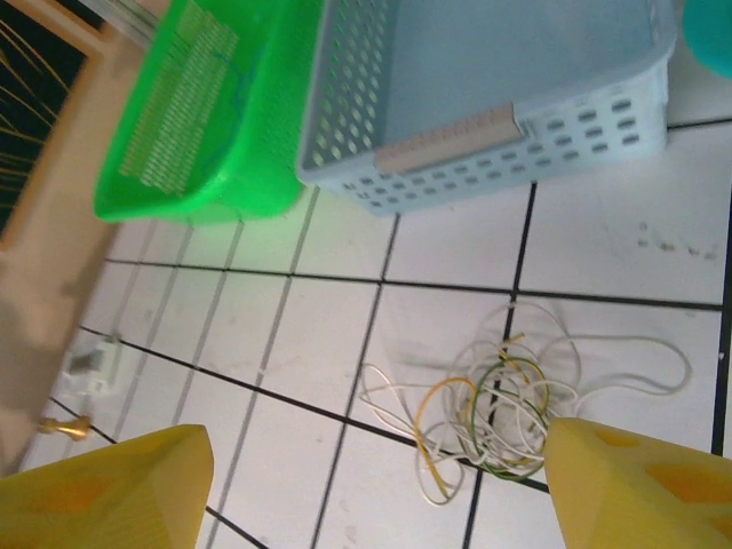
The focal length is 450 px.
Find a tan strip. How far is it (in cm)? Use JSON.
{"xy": [446, 143], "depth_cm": 22.9}
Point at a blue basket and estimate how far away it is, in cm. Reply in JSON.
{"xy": [595, 109], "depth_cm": 21.0}
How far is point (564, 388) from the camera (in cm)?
23.3
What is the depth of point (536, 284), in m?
0.260
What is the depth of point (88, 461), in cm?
7.4
